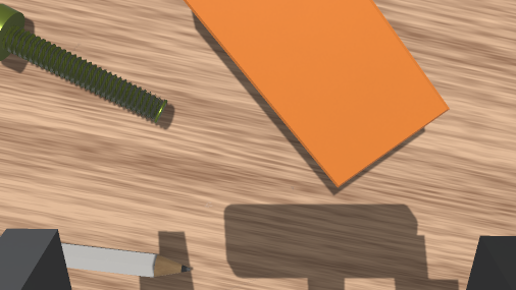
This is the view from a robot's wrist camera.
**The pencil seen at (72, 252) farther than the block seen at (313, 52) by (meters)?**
0.054m

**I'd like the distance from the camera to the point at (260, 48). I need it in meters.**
0.147m

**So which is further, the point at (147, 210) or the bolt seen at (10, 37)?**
the point at (147, 210)

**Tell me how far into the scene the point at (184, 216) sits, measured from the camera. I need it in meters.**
0.205m

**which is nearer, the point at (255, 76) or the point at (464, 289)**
the point at (255, 76)

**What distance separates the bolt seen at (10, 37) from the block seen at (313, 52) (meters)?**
0.104m

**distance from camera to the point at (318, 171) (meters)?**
0.198m

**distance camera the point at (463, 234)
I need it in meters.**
0.206m

